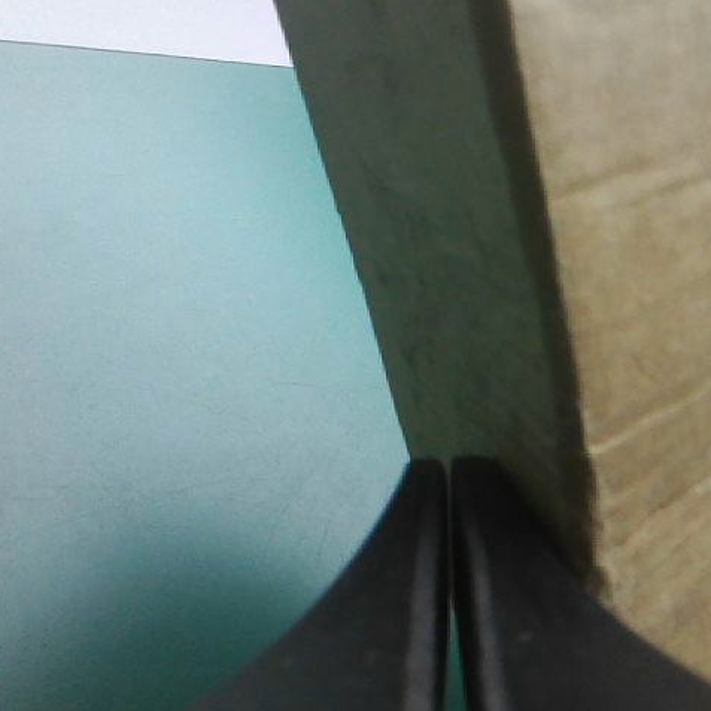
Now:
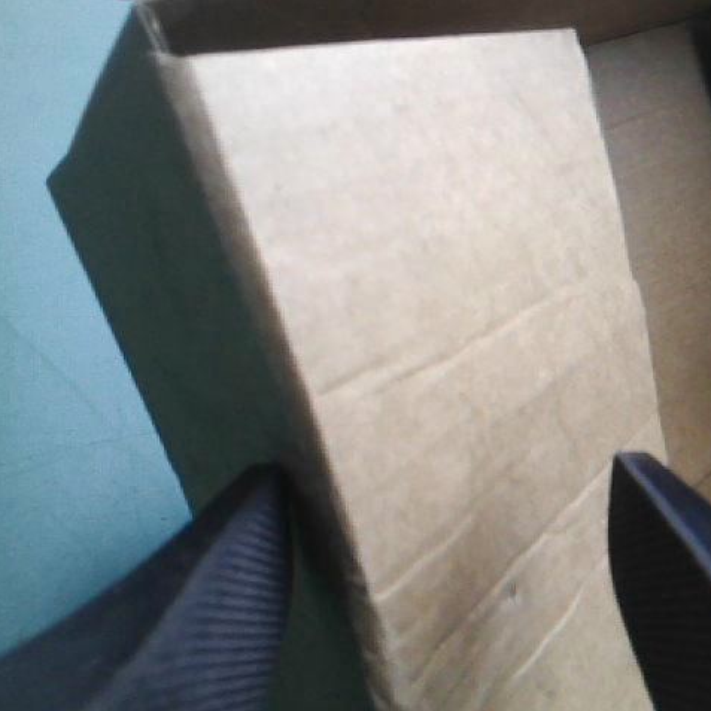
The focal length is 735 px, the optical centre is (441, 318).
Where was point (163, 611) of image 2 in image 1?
on the gripper
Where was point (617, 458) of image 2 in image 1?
on the gripper
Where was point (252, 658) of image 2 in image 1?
on the gripper
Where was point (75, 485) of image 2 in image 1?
out of view
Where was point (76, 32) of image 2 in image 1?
out of view
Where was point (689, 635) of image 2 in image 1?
on the gripper
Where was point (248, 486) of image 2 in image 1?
on the gripper
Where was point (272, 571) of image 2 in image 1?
on the gripper
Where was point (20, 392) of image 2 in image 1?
out of view
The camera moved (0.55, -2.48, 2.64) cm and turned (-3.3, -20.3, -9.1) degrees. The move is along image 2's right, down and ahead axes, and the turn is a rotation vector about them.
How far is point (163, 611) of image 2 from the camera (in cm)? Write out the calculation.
Same point in image 1: it moves with the camera, so can't triangulate
Estimated depth ≈ 7.6 cm
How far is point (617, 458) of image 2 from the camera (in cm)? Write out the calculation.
Same point in image 1: it moves with the camera, so can't triangulate
Estimated depth ≈ 11.2 cm
